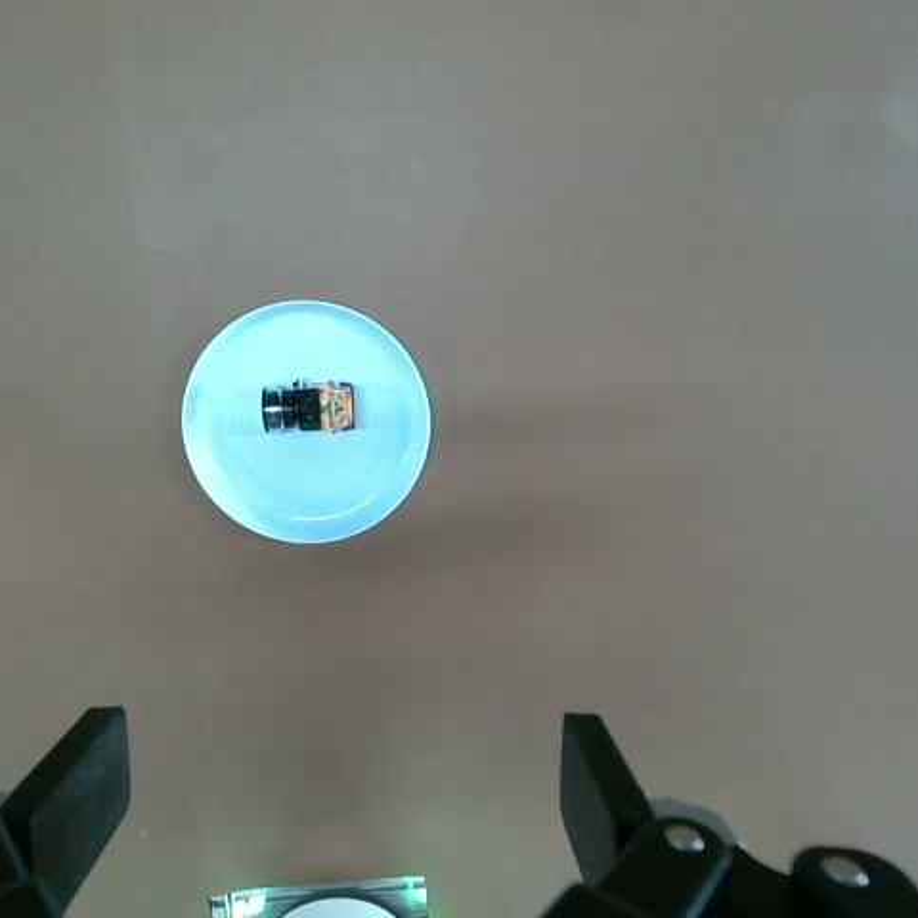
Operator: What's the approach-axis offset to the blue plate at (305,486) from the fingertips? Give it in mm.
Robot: 418
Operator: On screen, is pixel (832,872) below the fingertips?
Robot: yes
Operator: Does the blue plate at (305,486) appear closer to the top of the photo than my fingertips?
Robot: yes
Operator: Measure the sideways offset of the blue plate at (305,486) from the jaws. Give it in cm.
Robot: 6.0 left
